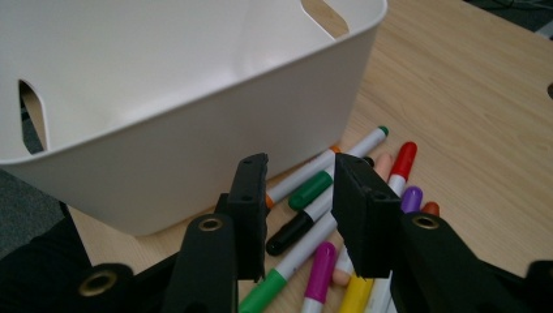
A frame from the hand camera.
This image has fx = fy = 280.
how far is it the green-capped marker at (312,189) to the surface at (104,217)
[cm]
16.4 centimetres.
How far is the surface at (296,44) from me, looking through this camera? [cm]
31.3 centimetres.
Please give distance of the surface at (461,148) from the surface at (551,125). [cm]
11.1 centimetres.
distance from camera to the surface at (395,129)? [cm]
31.2 centimetres.
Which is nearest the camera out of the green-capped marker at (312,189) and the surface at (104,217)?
The surface at (104,217).
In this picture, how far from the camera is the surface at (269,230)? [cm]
25.5 centimetres.
